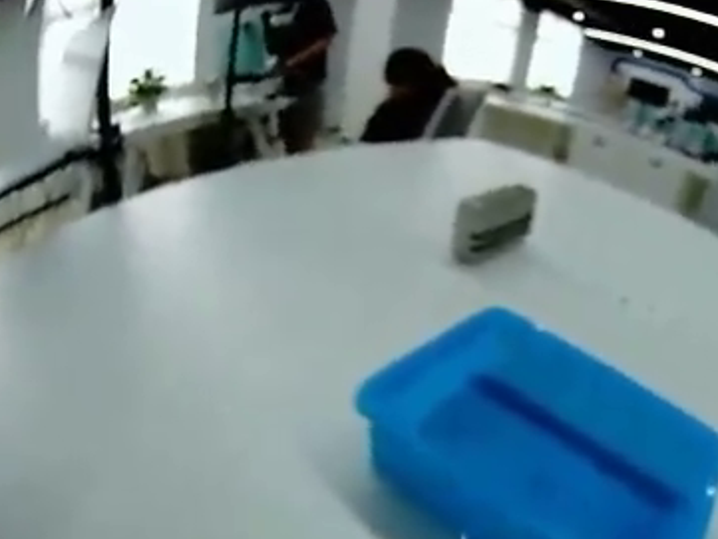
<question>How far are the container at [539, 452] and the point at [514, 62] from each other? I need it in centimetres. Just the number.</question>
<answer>608.5</answer>
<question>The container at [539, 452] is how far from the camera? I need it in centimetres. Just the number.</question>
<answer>21.1</answer>
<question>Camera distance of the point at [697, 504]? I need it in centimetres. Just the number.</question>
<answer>13.0</answer>
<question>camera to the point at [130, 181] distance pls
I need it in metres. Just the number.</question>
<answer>1.732</answer>
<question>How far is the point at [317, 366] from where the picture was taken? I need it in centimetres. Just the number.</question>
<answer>28.5</answer>
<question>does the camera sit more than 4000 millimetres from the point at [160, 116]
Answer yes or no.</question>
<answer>No.</answer>
